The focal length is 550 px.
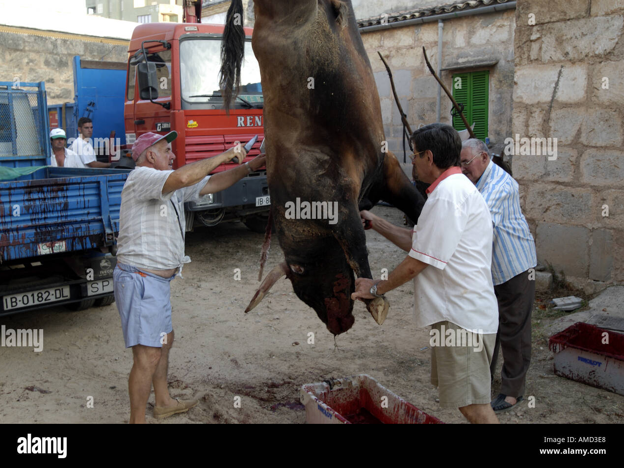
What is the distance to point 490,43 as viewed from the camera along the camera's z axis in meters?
9.73

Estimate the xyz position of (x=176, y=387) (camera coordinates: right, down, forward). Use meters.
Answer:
(-1.00, 1.13, 4.04)

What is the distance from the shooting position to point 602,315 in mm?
4744

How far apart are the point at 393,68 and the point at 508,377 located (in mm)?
8765

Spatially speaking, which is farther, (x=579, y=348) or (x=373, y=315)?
(x=579, y=348)

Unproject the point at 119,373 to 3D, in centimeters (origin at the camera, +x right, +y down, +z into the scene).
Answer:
(-152, 110, 433)

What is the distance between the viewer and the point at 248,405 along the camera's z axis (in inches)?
145

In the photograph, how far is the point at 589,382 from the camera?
156 inches

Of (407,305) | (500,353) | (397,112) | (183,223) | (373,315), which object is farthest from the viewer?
(397,112)

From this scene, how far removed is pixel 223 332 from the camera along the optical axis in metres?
5.20

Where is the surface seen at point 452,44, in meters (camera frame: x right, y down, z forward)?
(2.63, -3.56, 10.28)

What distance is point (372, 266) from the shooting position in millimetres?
7255

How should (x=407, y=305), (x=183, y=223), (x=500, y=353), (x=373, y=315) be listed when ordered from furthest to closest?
1. (x=407, y=305)
2. (x=500, y=353)
3. (x=183, y=223)
4. (x=373, y=315)

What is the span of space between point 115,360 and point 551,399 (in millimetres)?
3403

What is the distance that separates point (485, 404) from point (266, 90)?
176 cm

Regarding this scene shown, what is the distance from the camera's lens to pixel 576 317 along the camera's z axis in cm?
501

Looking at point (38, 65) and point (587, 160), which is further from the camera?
point (38, 65)

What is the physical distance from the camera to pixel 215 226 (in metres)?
9.74

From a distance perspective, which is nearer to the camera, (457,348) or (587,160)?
(457,348)

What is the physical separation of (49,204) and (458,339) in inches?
134

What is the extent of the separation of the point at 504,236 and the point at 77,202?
3.36 m

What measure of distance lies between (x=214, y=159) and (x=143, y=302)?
37.0 inches
